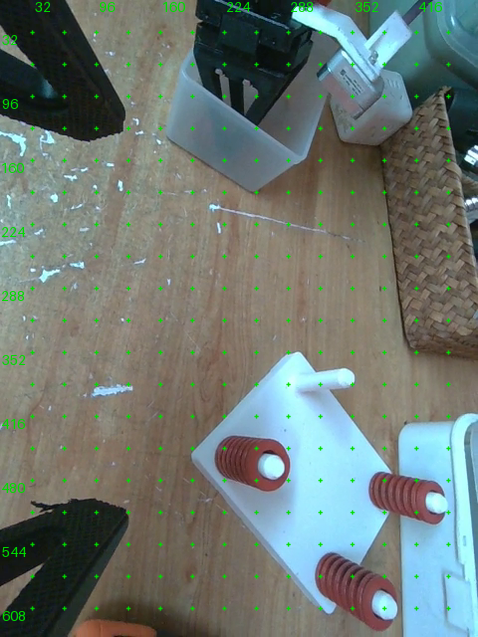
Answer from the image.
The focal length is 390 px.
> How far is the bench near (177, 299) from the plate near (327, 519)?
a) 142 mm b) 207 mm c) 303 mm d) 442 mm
b)
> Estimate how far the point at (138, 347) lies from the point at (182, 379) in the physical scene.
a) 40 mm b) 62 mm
a)
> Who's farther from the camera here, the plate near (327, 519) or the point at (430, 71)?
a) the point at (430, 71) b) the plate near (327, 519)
a)
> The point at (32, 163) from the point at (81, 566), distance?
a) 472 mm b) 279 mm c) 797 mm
b)
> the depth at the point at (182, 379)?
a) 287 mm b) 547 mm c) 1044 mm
a)
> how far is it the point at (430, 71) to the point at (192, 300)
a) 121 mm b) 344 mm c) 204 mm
b)
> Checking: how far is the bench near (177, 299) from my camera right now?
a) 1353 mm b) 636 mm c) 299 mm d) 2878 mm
c)
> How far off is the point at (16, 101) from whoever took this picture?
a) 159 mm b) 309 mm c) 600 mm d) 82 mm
d)
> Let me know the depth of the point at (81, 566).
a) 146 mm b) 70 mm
b)
